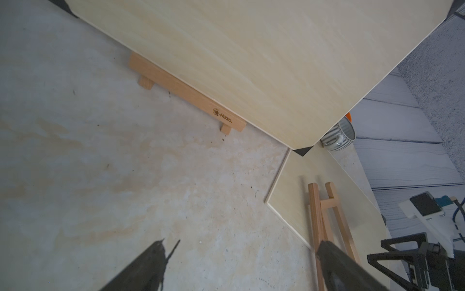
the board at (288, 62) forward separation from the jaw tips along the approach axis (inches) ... 7.8
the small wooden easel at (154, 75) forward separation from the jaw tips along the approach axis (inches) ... 7.9
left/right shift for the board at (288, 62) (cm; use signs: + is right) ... 7.2
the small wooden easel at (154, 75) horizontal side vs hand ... left
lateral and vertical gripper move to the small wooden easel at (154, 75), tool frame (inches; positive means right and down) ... [-4.9, -3.0]
